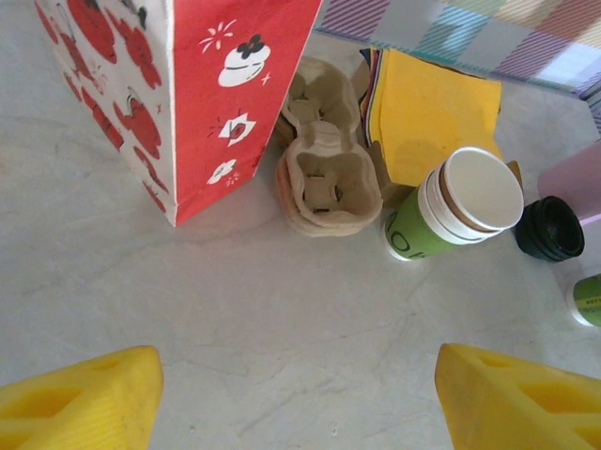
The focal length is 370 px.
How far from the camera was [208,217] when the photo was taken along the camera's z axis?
40.3cm

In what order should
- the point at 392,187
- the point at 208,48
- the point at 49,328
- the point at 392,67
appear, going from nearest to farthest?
the point at 208,48
the point at 49,328
the point at 392,187
the point at 392,67

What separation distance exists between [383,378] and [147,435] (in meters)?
0.354

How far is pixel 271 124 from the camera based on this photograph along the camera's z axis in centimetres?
34.0

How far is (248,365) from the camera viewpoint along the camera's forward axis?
35.9 cm

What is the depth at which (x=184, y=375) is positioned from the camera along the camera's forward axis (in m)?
0.339

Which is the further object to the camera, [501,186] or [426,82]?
[426,82]

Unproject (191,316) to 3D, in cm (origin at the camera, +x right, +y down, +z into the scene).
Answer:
(-10.2, 8.8, 36.0)

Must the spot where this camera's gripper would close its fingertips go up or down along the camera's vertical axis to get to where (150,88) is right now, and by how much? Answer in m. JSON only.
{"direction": "up", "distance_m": 0.120}

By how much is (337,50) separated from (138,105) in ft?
1.314

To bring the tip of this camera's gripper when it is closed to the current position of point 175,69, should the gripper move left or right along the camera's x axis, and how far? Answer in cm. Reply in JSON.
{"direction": "left", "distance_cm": 6.5}

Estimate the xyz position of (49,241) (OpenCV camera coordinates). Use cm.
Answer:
(-23.3, 1.4, 34.5)

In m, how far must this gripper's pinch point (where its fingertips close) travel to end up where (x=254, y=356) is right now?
0.290

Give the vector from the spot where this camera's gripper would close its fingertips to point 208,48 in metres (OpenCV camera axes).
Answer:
(-0.048, -0.133, 0.108)

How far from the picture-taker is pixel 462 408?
80 mm

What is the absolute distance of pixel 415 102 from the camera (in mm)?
502

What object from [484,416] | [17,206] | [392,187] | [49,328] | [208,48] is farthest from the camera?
[392,187]

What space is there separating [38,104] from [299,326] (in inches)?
14.41

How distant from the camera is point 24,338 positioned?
0.312 m

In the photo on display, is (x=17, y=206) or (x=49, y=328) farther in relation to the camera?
(x=17, y=206)

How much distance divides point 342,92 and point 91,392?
16.90 inches

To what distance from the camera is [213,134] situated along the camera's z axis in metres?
0.282

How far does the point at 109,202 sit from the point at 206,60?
0.755 ft

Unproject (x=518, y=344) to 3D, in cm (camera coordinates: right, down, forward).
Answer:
(28.5, 15.1, 46.5)

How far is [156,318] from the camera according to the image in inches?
13.77

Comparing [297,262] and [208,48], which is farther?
[297,262]

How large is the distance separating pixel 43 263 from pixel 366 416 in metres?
0.347
